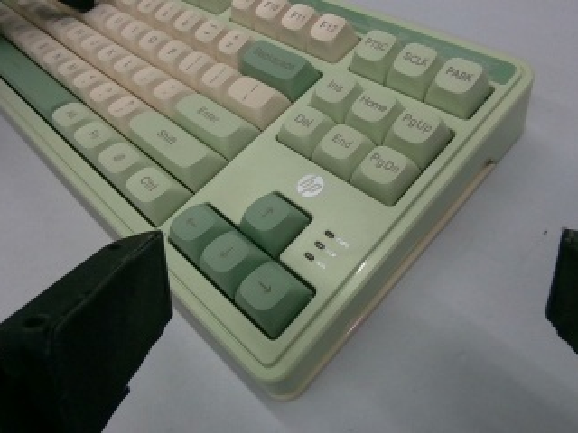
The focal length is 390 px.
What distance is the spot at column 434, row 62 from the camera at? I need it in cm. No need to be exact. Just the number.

14

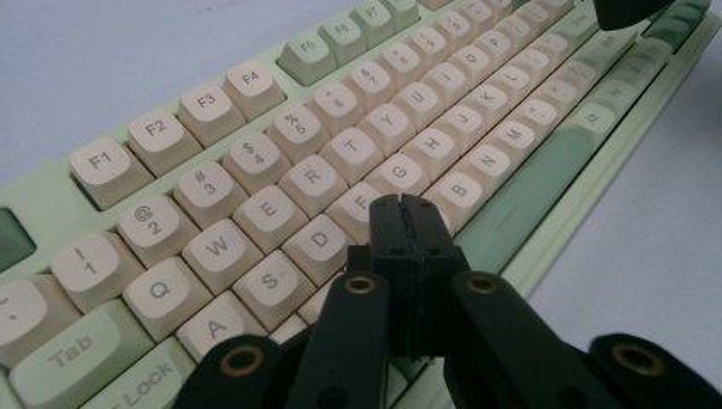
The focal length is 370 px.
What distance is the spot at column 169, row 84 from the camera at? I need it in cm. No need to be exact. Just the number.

19

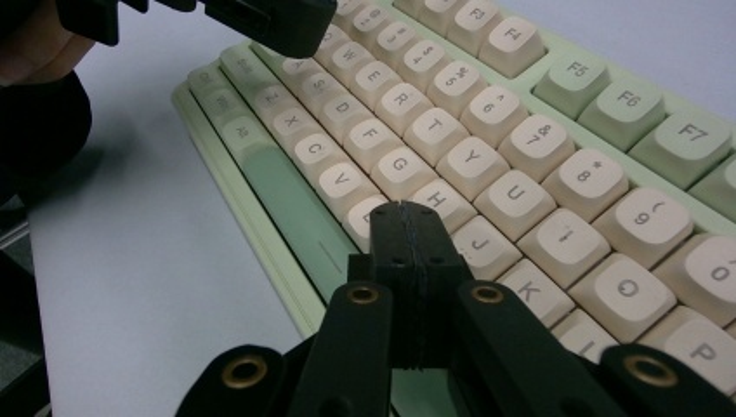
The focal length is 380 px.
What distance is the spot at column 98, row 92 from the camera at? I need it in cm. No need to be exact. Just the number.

24

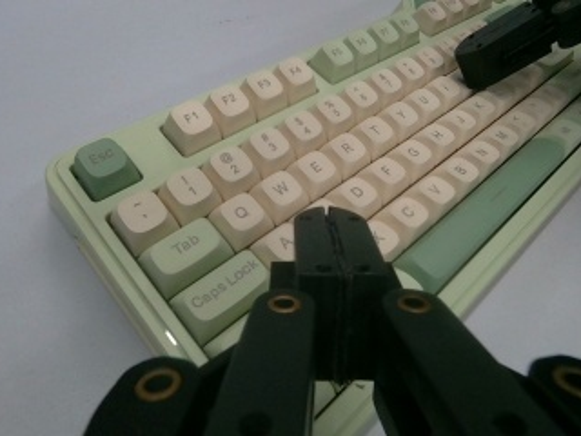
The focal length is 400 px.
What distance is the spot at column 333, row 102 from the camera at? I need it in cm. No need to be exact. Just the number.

18

